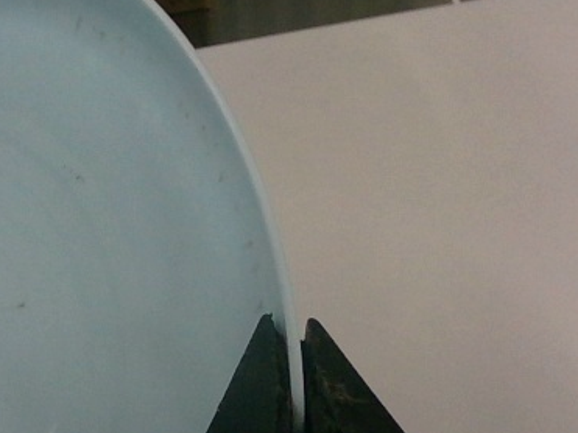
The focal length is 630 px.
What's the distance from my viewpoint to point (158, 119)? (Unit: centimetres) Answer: ~11.4 cm
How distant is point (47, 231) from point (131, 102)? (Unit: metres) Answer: ~0.033 m
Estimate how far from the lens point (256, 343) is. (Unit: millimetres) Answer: ~88 mm
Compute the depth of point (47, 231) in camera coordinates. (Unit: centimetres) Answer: ~12.5 cm
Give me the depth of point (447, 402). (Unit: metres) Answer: ~0.320 m
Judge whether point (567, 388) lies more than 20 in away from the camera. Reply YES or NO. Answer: NO
